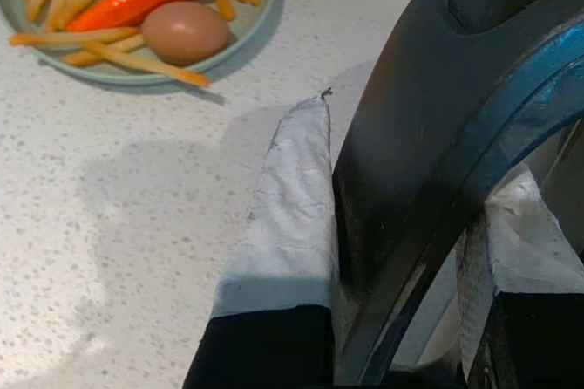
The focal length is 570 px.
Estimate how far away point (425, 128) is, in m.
0.096
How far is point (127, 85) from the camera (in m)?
0.385
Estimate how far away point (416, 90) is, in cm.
10.1
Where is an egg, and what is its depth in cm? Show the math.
Pixel: (185, 28)
Endpoints: (148, 46), (221, 16)
Span in the image = √((221 - 148)² + (46 - 16)²) = 79 px
Physical span ≈ 5.4 cm
Distance = focal length × physical span / span in the image = 570 × 5.4 / 79 = 39.0 cm
